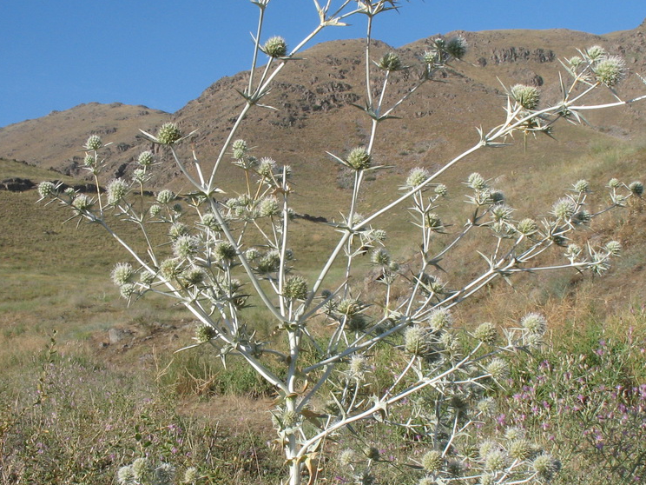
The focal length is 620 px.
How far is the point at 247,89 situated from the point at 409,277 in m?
0.98

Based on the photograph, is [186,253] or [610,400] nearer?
[186,253]

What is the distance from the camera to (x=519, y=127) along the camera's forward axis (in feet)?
6.90

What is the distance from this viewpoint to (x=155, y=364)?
9101 mm

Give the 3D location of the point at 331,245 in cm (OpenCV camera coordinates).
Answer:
(55, 24, 4202)

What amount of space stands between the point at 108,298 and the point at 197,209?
74.0 ft

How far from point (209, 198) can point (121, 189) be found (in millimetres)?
711

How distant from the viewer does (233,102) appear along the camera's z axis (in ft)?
233

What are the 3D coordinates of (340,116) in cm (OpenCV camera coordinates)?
(223, -1583, 7858)

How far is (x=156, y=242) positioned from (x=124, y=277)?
1509 inches

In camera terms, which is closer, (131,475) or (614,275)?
(131,475)

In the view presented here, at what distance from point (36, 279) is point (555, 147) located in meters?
45.9

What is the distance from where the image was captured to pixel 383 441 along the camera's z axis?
4547 mm

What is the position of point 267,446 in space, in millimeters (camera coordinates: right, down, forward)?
(-484, 1787, 5313)

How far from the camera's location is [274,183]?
232 centimetres

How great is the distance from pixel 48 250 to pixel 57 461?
41.2 m

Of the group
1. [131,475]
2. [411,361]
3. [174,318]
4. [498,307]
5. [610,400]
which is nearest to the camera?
[411,361]

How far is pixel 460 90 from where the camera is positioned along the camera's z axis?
80022mm

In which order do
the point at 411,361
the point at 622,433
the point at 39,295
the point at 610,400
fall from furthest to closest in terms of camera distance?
the point at 39,295 > the point at 610,400 > the point at 622,433 > the point at 411,361

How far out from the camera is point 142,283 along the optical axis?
2.38 metres

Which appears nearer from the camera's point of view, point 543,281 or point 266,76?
point 266,76

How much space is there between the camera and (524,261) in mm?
2478

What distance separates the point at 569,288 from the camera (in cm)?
931
